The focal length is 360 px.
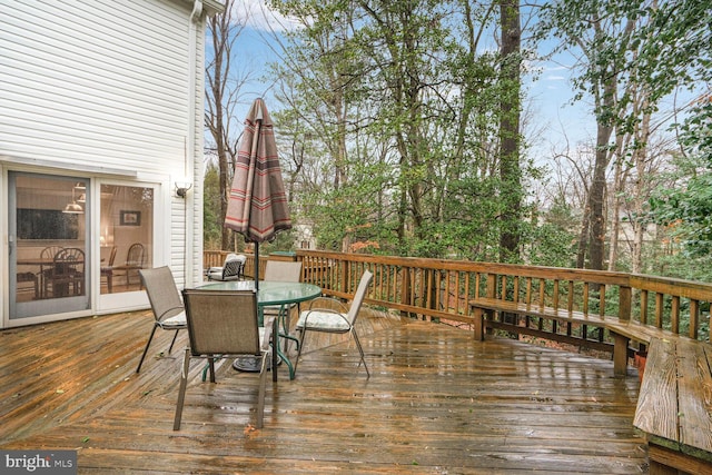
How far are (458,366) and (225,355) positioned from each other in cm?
215

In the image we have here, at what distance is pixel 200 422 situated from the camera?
2338mm

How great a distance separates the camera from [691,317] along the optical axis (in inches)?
114

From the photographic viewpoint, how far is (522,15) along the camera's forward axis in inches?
261

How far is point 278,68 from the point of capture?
10172 mm

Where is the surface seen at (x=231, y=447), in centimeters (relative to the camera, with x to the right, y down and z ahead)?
(-72, 122, 207)

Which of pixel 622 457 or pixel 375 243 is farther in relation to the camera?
pixel 375 243

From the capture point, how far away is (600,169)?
9.40 m

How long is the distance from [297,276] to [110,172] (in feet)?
10.4

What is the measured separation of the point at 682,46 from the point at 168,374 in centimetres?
570

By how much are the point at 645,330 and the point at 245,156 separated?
3674mm

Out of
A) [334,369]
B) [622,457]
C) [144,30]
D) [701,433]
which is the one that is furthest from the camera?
[144,30]

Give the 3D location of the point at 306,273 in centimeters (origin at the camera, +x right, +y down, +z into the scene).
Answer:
(-95, 68, 683)

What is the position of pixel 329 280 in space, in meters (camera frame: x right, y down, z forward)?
(-0.49, 0.81, 6.64)

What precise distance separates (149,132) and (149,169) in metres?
0.57

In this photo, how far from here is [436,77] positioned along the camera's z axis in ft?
21.3

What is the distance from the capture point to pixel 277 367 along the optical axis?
3.12 meters

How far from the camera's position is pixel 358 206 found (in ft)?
21.8

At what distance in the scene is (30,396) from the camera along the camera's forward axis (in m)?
2.67

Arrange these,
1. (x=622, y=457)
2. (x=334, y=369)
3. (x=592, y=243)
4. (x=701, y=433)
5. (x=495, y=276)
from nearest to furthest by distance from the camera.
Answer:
(x=701, y=433) < (x=622, y=457) < (x=334, y=369) < (x=495, y=276) < (x=592, y=243)

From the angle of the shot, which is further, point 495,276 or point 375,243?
point 375,243

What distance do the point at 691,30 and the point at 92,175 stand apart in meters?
7.13

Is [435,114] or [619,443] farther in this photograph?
[435,114]
